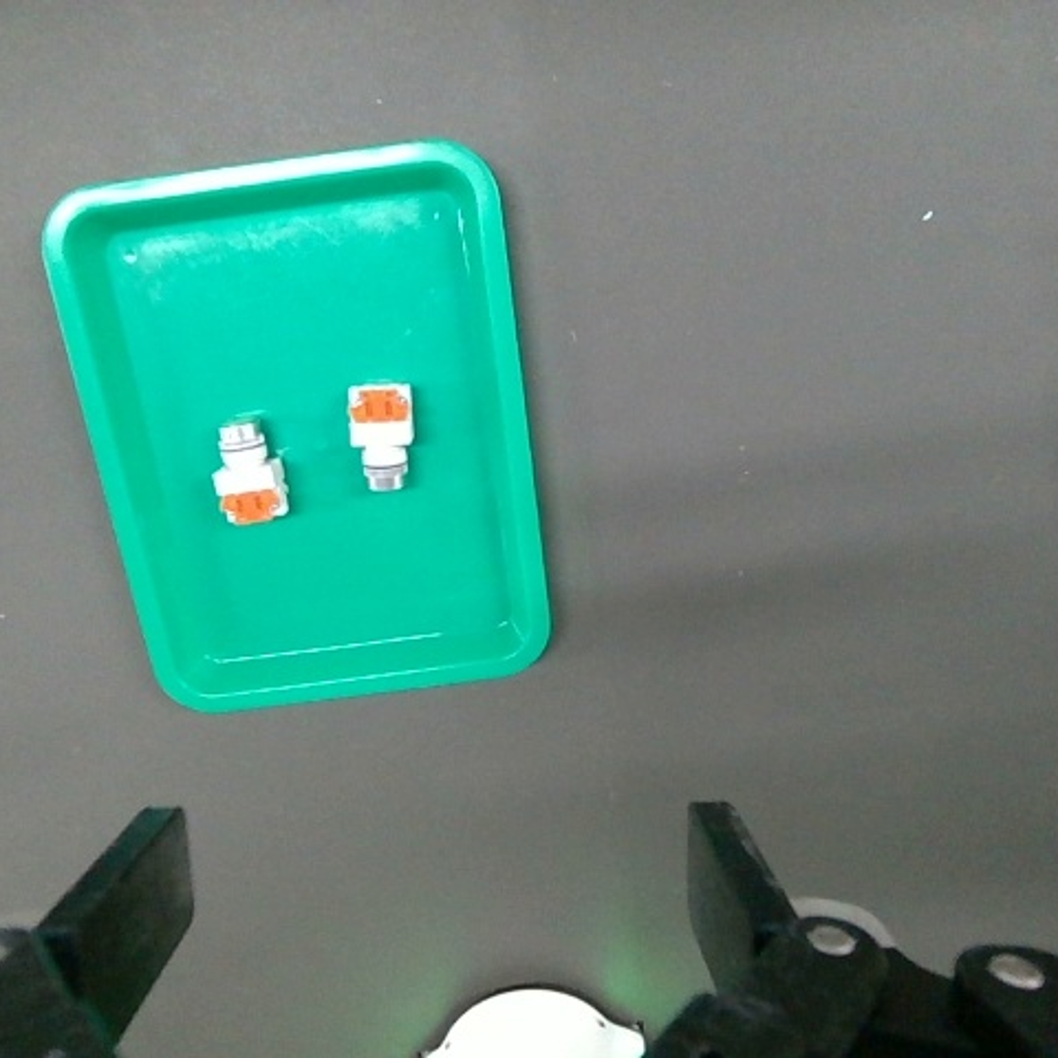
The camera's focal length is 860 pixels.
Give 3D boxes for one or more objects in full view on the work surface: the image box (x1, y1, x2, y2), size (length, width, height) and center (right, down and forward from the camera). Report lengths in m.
- green plastic tray: [44, 141, 549, 712]; [0.329, 0.262, 0.029]; [-0.133, -0.052, 0.532] m

